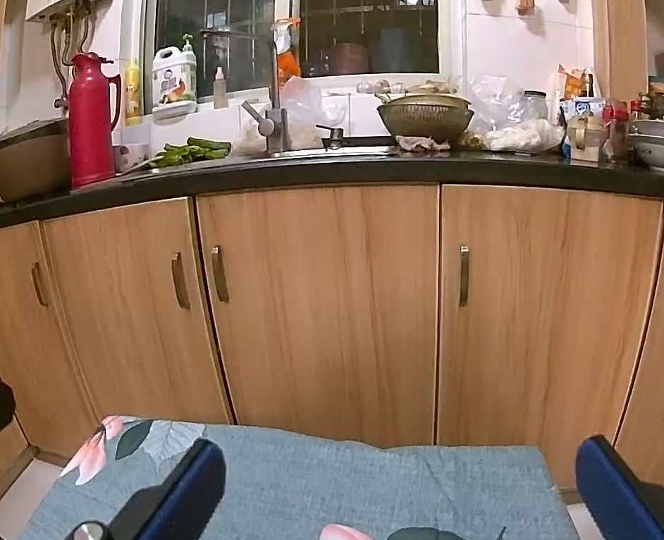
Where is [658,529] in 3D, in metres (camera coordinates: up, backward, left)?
(-0.052, -0.057, -0.065)

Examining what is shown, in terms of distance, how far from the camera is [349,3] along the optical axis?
1.195 meters

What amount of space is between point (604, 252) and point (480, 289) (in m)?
0.237

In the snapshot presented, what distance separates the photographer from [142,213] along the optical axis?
0.760 m

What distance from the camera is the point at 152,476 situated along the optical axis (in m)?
0.475

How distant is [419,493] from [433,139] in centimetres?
78.8

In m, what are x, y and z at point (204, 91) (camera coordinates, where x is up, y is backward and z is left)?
(0.587, -1.303, 0.432)

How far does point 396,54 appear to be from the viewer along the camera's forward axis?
48.17 inches

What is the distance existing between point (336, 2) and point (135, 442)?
1.300m

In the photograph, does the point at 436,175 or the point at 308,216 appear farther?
the point at 308,216

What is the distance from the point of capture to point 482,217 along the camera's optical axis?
668 millimetres

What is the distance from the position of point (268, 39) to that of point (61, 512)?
42.50 inches

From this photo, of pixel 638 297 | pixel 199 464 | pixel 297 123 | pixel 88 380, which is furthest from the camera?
pixel 297 123

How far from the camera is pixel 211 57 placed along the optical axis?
4.191ft

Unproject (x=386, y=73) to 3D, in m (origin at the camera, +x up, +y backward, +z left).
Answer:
(0.613, -1.247, -0.148)

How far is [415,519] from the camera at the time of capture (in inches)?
15.01

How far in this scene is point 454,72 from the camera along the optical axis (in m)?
1.167

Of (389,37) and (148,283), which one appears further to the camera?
(389,37)

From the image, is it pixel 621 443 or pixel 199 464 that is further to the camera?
pixel 621 443

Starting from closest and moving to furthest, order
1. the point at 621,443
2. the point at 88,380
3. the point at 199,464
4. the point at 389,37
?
the point at 199,464 < the point at 621,443 < the point at 88,380 < the point at 389,37

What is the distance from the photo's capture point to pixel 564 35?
1.002 meters

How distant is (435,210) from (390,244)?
94 millimetres

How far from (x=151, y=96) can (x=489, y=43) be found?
1.092m
